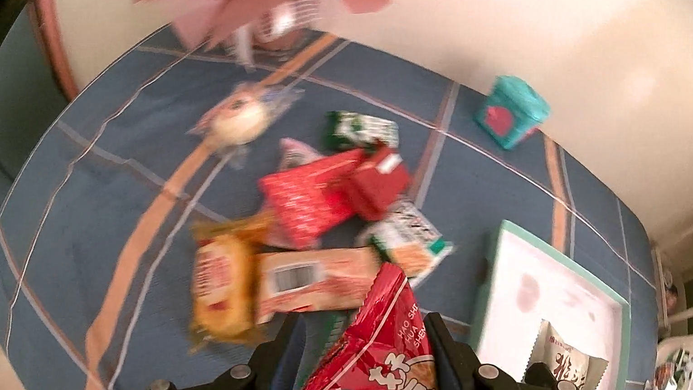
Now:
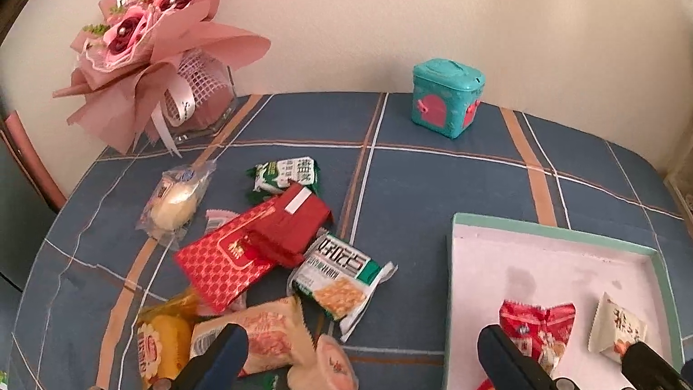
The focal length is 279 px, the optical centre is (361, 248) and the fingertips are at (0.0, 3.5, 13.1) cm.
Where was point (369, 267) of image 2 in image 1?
[439, 241]
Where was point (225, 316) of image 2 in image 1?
[303, 252]
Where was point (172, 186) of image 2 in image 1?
[250, 103]
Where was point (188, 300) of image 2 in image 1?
[261, 226]
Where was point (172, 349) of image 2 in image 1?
[241, 277]
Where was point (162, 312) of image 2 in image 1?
[234, 234]
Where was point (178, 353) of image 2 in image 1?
[246, 282]
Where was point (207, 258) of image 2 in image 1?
[296, 190]
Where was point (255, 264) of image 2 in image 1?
[338, 208]
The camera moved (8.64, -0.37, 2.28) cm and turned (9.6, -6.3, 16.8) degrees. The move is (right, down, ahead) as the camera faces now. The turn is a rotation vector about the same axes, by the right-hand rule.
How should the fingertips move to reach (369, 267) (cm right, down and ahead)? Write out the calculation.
In image 1: (439, 241)
Lens distortion: small
Without the rotation = (439, 241) rotated by (-9.6, 6.3, -16.8) degrees = (474, 260)
Shift in x = 474 − 369 = 105 px
Pixels from centre = 474 − 361 = 113 px
Depth = (focal length × move right − pixels from centre × move ahead) / shift = (279 × 8.64 − 113 × 2.28) / 105 = (2410.56 − 257.64) / 105 = 2152.92 / 105 = 20.5 cm
Right of the camera = (x − centre x) × depth / focal length = (369 − 361) × 20.5 / 279 = 0.6 cm
Down from the camera = (y − centre y) × depth / focal length = (267 − 248) × 20.5 / 279 = 1.4 cm
From the fingertips = (right, down, depth) − fingertips = (0.6, 1.4, 20.5) − (0.0, 3.5, 13.1) = (0.6, -2.1, 7.4) cm
Between the fingers? no
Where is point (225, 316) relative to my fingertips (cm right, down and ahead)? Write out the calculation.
In image 1: (303, 252)
Lens distortion: too large to triangulate
Depth by eye ≈ 17.8 cm
Right of the camera ≈ -9.7 cm
Down from the camera ≈ 4.9 cm
From the fingertips = (right, down, depth) − fingertips = (-9.7, 4.9, 17.8) − (0.0, 3.5, 13.1) = (-9.7, 1.4, 4.7) cm
Between the fingers? no
